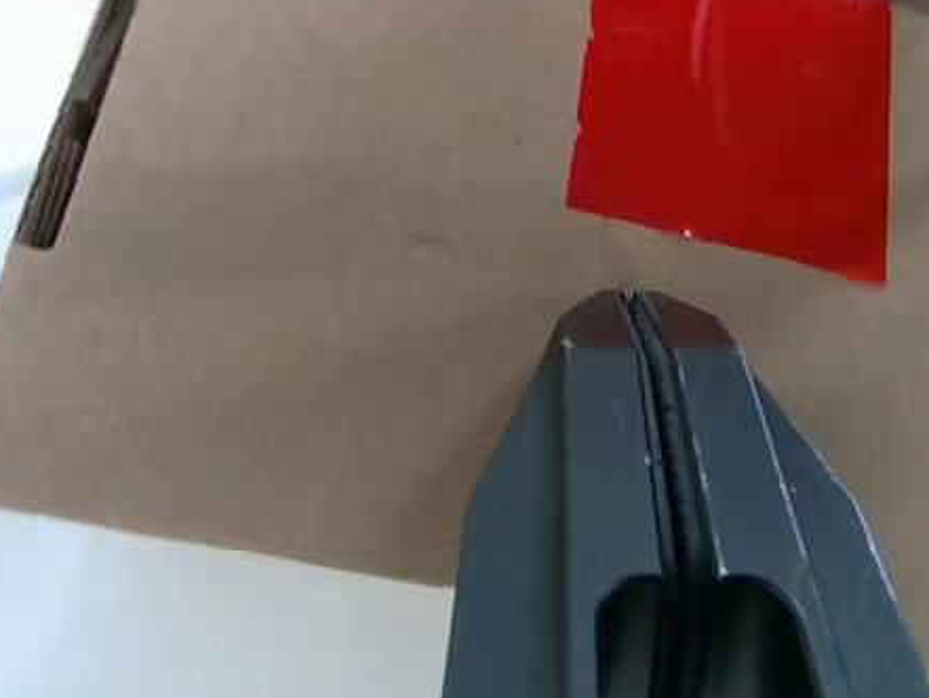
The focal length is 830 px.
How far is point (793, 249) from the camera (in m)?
0.112
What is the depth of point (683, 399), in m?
0.073
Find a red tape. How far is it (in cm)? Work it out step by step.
Position in the image: (738, 98)
Endpoints: (584, 63), (886, 141)
Apparent span = sqrt((886 - 584)^2 + (141 - 63)^2) = 312 px
Physical span: about 4.5 cm
Distance from the camera = focal length * physical span / apparent span = 830 * 4.5 / 312 = 12.0 cm
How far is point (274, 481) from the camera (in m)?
0.093
